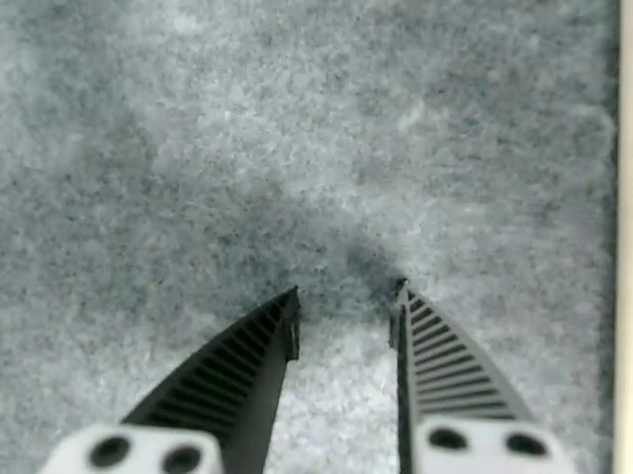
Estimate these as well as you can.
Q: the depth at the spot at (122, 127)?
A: 12.0 cm or so.
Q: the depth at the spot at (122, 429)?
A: 7.4 cm or so.
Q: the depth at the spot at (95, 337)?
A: 12.9 cm or so.
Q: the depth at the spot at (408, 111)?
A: 11.2 cm or so.
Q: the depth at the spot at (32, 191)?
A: 12.6 cm or so.
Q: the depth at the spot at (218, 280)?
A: 12.1 cm or so.
